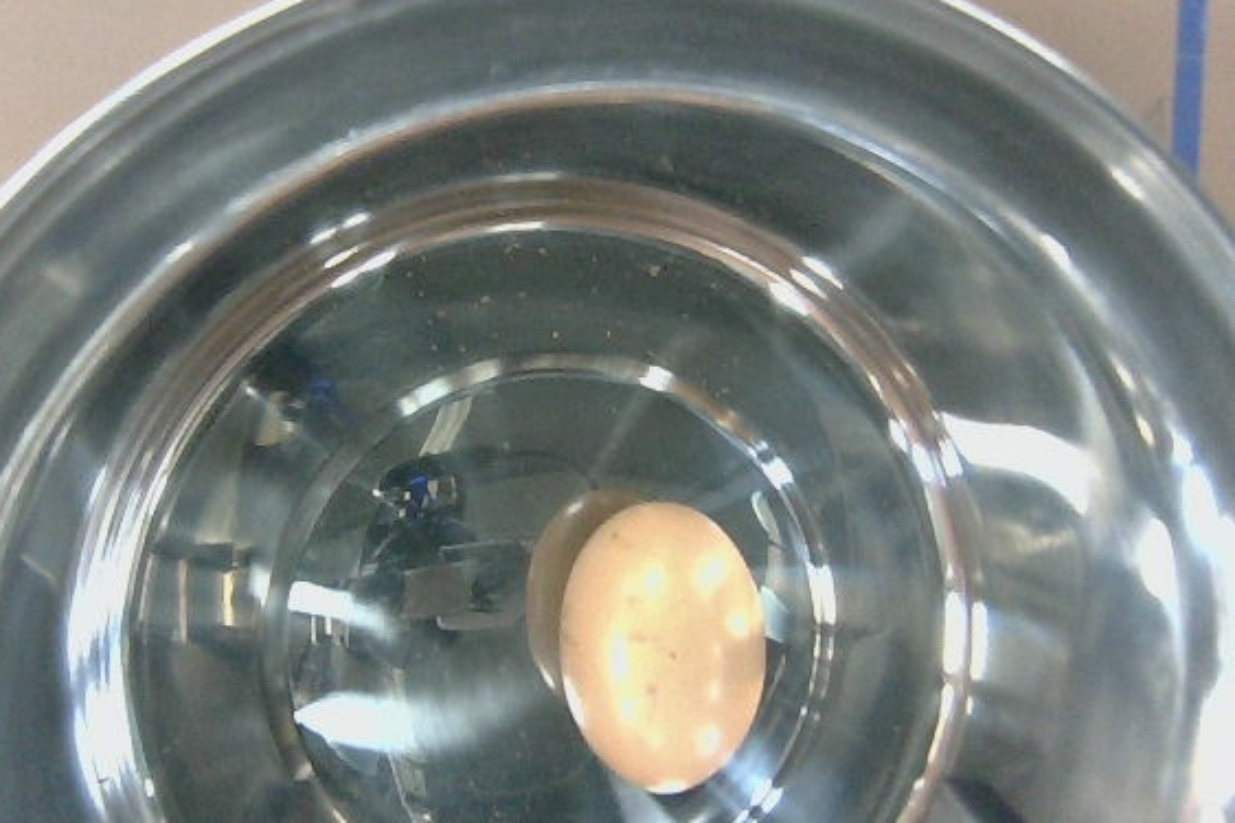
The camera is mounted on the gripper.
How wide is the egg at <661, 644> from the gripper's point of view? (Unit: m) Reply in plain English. Best guess: 0.044 m.
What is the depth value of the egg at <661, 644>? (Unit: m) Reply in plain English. I'd say 0.205 m.
